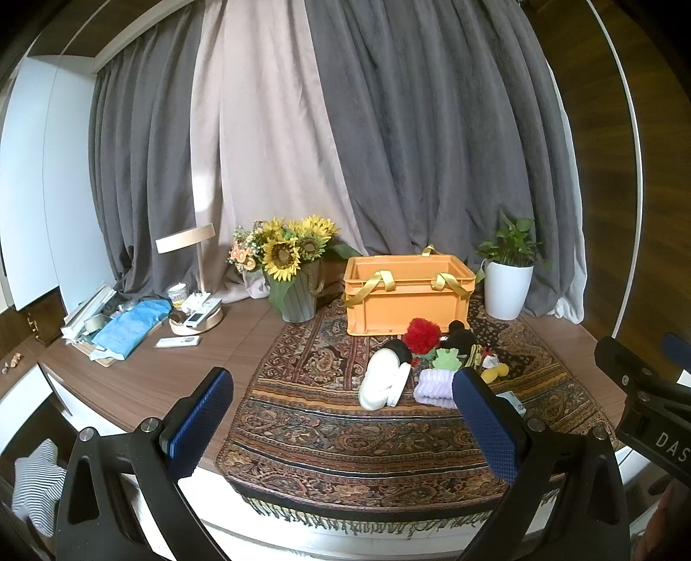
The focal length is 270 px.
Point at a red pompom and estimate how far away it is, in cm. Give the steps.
Location: (423, 334)
Edges: (413, 354), (430, 321)
Size in pixels = √((430 − 413)² + (354 − 321)²) = 37 px
Real size ≈ 7.4 cm
Distance from the camera = focal length × real size ÷ size in pixels = 270 × 7.4 ÷ 37 = 54.0 cm
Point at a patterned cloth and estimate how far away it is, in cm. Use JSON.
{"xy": [328, 436], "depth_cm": 36.0}
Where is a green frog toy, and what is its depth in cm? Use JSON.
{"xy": [447, 357], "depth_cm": 46.3}
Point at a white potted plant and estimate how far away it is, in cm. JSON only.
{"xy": [507, 276], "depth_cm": 56.8}
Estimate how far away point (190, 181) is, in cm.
74.7
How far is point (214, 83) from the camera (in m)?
0.583
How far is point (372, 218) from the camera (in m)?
0.751
